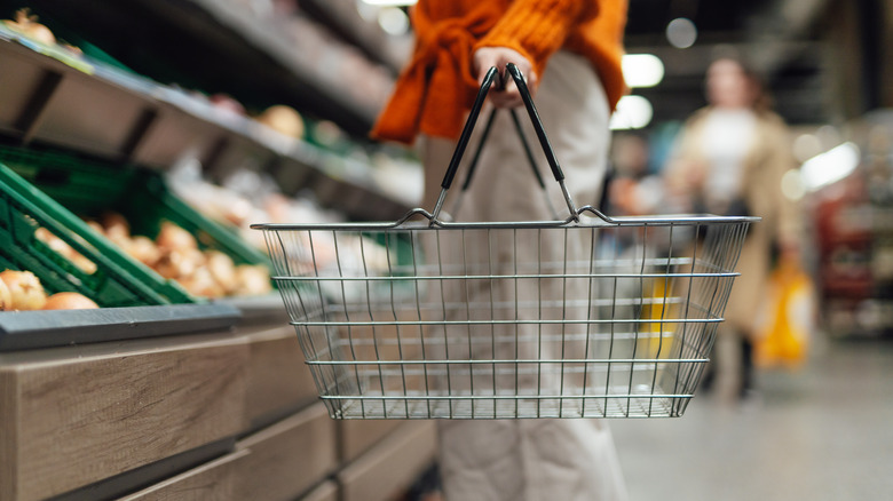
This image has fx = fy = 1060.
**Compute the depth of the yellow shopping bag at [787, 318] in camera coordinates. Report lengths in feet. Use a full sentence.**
The camera is separated from the yellow shopping bag at [787, 318] by 9.8 ft.

